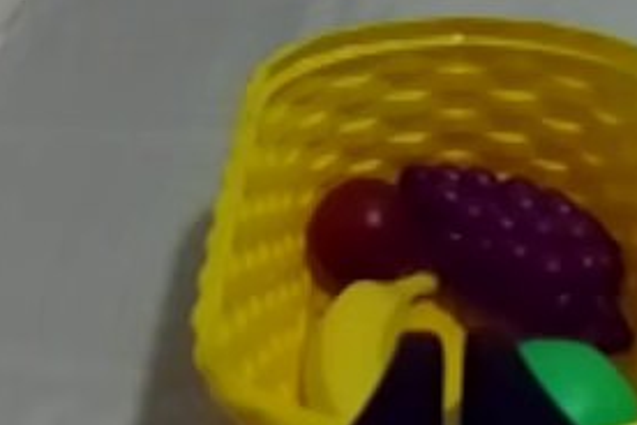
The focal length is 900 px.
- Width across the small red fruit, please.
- About 4.6cm
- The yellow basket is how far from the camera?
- About 40.5cm
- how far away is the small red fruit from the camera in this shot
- About 39.2cm
